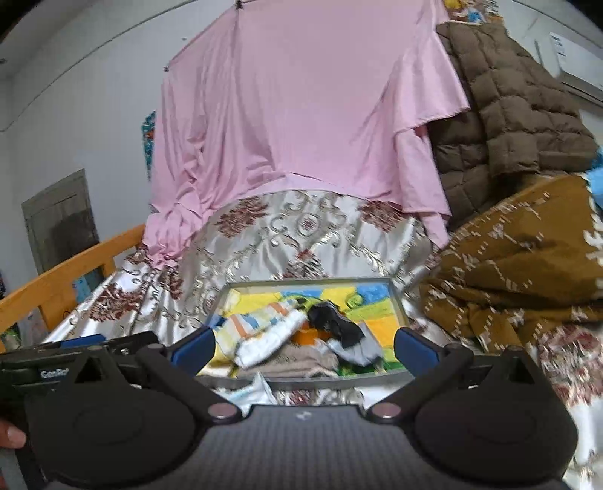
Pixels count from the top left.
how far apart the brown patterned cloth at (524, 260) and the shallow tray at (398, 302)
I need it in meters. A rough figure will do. approx. 0.24 m
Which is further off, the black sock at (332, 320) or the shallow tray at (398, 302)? the shallow tray
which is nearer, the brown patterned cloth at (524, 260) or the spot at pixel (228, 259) the brown patterned cloth at (524, 260)
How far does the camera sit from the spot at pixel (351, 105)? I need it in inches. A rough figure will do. approx. 36 in
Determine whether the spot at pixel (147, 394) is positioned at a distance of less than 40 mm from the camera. no
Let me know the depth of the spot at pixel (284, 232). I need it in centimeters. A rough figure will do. approx. 66 cm
